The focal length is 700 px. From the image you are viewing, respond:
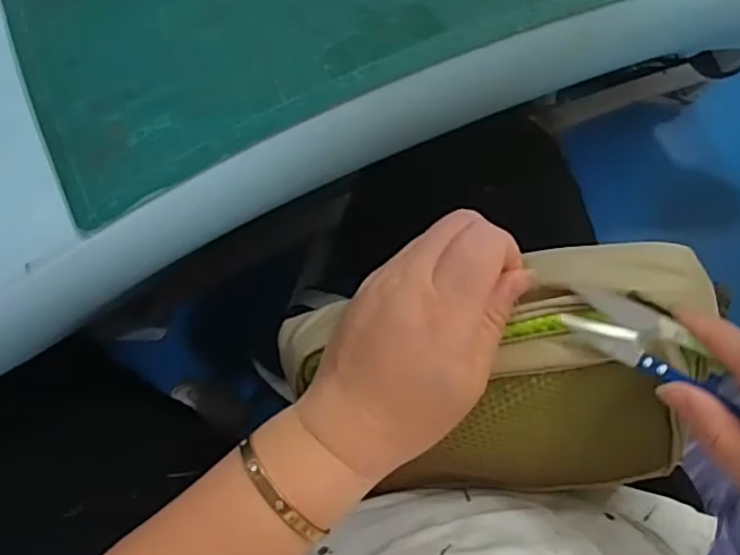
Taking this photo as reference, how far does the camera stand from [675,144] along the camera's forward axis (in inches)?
41.78

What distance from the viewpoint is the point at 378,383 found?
0.912ft

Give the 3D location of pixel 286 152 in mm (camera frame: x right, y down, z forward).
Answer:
(-45, -68, 374)

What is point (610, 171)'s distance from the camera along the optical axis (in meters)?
1.066

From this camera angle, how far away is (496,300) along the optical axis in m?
0.292

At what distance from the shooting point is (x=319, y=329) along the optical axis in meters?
0.347

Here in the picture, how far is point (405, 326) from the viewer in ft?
0.909

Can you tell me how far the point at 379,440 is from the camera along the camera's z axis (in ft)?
0.915

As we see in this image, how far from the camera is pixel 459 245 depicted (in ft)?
0.925

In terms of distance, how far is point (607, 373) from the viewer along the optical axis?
1.021 feet
